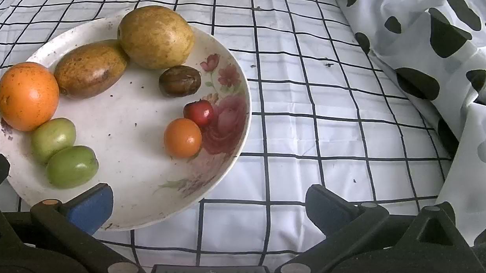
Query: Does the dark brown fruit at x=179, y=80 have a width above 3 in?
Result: No.
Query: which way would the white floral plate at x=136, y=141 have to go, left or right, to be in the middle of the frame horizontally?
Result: Right.
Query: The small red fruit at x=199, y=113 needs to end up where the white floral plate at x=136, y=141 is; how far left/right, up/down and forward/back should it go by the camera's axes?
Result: Left 1.9 in; down 0.8 in; forward 0.1 in.
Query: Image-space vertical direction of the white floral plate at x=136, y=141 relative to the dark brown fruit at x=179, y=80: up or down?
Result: Down.
